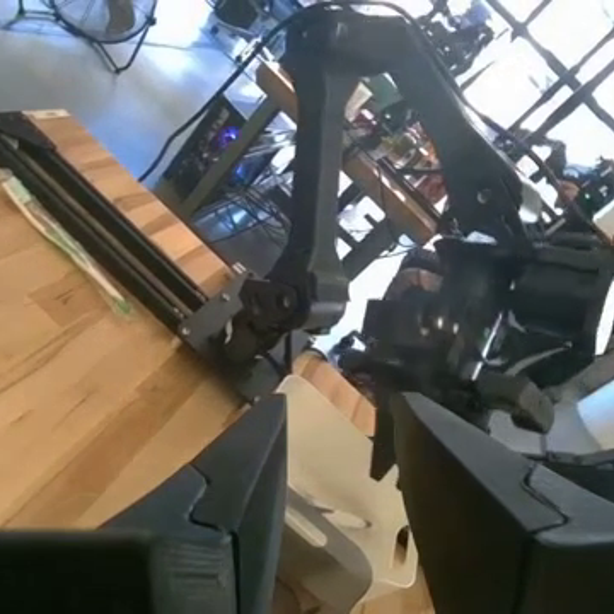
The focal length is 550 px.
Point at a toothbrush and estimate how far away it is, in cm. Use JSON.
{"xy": [14, 188], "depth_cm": 58.5}
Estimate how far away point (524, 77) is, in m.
3.582
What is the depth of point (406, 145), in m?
1.879
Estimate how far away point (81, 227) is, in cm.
60.6
